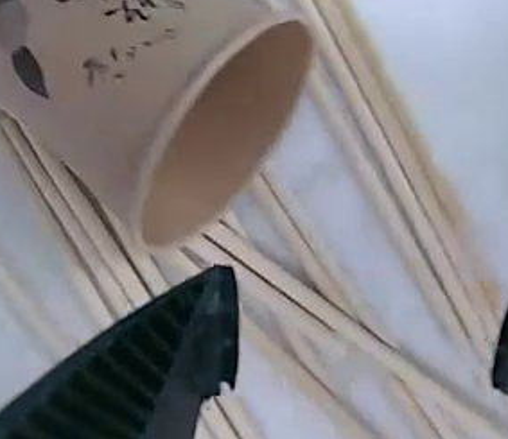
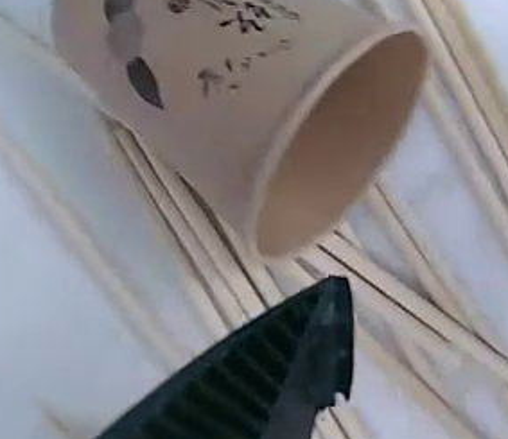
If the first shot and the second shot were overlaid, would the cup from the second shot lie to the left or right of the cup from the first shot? right
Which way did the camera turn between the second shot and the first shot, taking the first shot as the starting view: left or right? left
